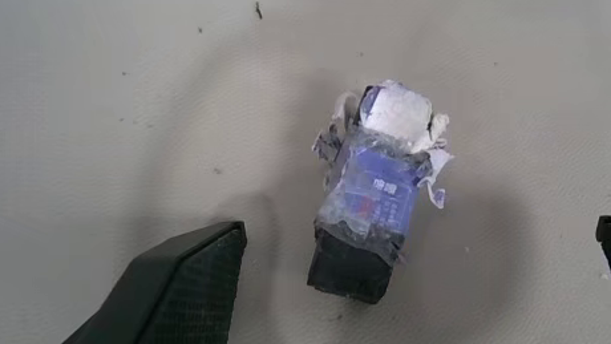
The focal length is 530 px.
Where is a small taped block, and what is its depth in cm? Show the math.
Location: (372, 195)
Endpoints: (355, 299), (395, 82)
Size in pixels = √((395 − 355)² + (299 − 82)²) = 221 px
Real size ≈ 4.4 cm
Distance from the camera = focal length × real size / size in pixels = 530 × 4.4 / 221 = 10.6 cm
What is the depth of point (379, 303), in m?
0.108
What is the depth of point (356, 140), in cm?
10.2
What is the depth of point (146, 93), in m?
0.118
